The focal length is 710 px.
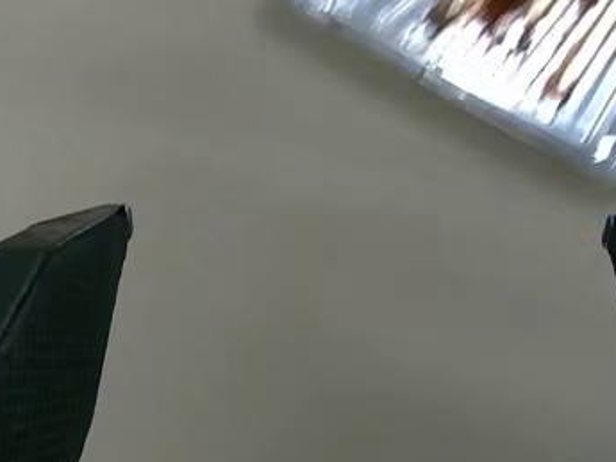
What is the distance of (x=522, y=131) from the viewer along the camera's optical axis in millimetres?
238

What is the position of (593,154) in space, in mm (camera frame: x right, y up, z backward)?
(97, 26, -235)

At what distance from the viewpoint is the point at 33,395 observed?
6.9 centimetres

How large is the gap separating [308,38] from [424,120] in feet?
0.176

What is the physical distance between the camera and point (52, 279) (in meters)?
0.073

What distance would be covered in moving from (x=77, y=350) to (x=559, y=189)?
17.9 centimetres

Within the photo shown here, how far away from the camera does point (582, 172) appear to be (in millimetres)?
229

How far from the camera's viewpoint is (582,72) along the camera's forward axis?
0.864 feet

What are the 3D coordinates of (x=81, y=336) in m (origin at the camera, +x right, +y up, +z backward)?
(-0.026, -0.012, -0.082)

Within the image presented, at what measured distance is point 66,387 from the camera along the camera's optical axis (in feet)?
0.252

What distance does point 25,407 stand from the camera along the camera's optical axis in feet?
0.221

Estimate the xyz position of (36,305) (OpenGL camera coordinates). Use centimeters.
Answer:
(-2.6, -0.7, -6.9)

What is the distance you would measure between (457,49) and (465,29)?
0.044 ft

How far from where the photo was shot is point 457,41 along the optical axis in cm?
26.4

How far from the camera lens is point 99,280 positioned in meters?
0.089
